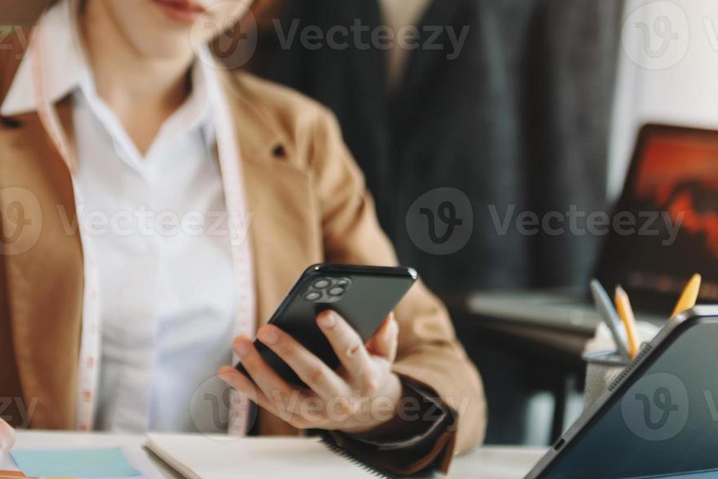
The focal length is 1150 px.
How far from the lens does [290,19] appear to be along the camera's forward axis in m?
2.38

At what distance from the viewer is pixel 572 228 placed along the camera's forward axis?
230 centimetres

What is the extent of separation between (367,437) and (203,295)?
1.08 feet

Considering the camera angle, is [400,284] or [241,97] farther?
[241,97]

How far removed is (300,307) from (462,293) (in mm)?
1176

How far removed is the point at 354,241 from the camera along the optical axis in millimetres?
1438

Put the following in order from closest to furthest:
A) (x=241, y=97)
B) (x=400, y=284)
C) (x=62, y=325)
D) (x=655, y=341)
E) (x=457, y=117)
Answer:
(x=655, y=341), (x=400, y=284), (x=62, y=325), (x=241, y=97), (x=457, y=117)

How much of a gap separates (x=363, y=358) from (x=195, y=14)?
0.56 meters

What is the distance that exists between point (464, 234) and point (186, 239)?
3.58ft

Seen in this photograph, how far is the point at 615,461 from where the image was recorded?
2.37 ft

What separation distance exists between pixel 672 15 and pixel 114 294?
4.51ft

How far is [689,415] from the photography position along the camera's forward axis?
72 centimetres

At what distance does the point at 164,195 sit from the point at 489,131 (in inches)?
41.9

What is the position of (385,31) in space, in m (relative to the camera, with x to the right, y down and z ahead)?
(0.05, -0.42, 2.34)

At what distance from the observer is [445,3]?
7.46 ft

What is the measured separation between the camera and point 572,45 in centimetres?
229

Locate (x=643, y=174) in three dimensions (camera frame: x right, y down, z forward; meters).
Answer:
(0.45, -0.10, 1.85)

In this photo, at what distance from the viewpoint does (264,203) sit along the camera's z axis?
4.50 feet

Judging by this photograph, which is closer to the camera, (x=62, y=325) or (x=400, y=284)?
(x=400, y=284)

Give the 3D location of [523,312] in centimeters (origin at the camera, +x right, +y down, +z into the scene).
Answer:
(25, 11, 179)

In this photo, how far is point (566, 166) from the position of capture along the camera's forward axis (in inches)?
89.8

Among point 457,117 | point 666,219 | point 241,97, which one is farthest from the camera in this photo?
point 457,117

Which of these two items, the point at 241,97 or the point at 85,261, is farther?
the point at 241,97
